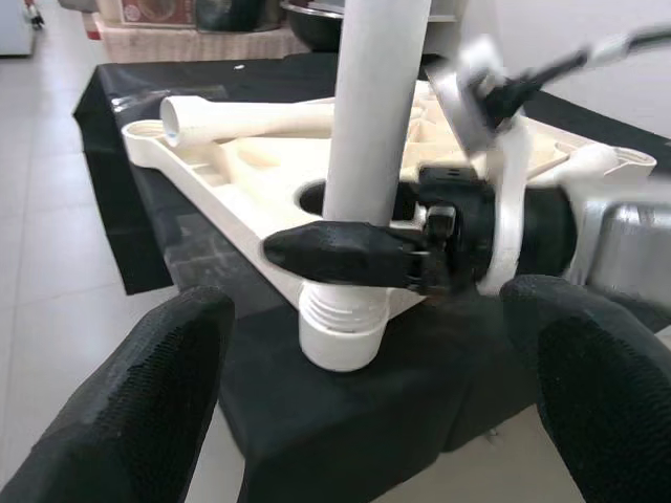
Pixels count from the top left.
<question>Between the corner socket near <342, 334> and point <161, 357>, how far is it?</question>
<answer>approximately 18 centimetres</answer>
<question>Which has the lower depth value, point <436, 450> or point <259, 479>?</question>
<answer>point <259, 479></answer>
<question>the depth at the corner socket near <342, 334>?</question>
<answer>approximately 25 centimetres</answer>
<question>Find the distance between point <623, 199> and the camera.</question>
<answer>approximately 19 centimetres</answer>
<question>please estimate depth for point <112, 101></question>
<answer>approximately 65 centimetres</answer>
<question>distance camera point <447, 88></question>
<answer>approximately 19 centimetres</answer>
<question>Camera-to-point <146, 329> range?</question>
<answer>approximately 7 centimetres</answer>
